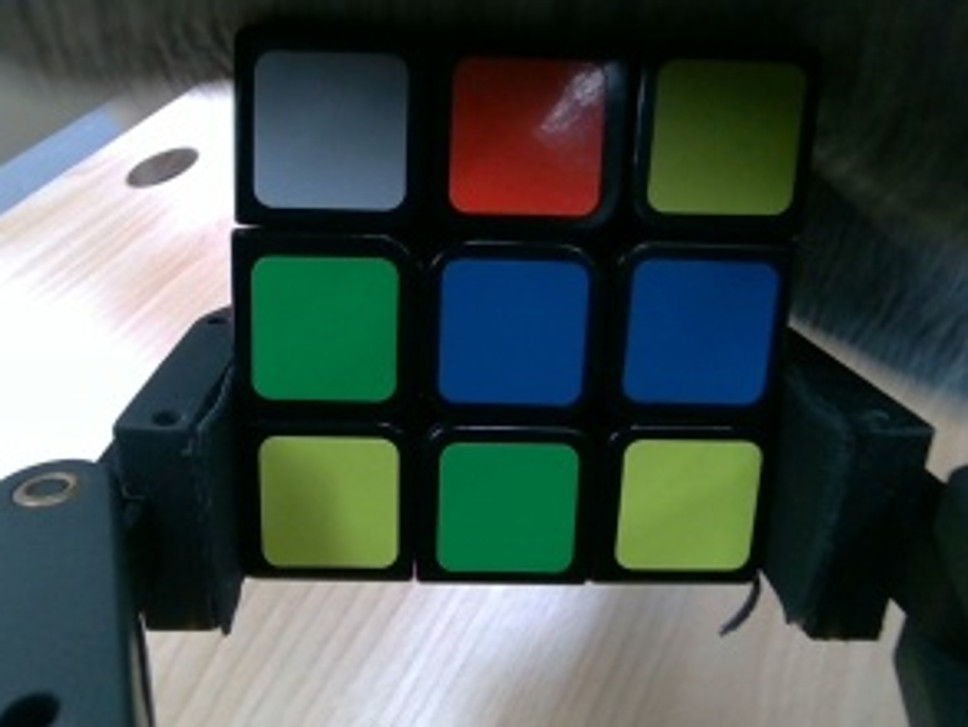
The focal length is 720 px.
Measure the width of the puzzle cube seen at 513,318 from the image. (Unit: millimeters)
63
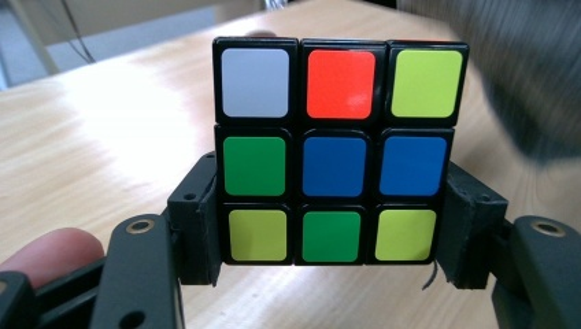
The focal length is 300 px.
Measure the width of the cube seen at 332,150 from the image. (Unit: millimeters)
64
